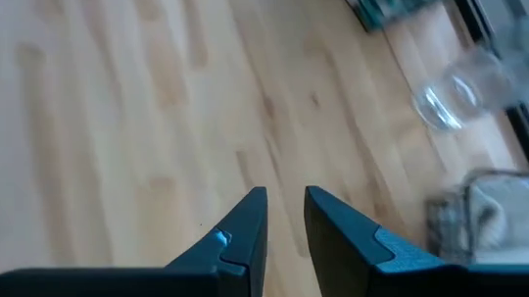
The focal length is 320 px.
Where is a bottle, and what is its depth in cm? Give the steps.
Pixel: (509, 69)
Endpoints: (489, 41), (518, 102)
Span in the image = sqrt((518 - 489)^2 + (102 - 41)^2) = 68 px
Physical span: about 7.3 cm
Distance = focal length * physical span / span in the image = 320 * 7.3 / 68 = 34.4 cm
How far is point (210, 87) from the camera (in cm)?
44.9
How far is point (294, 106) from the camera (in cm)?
45.2
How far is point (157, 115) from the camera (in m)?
0.43
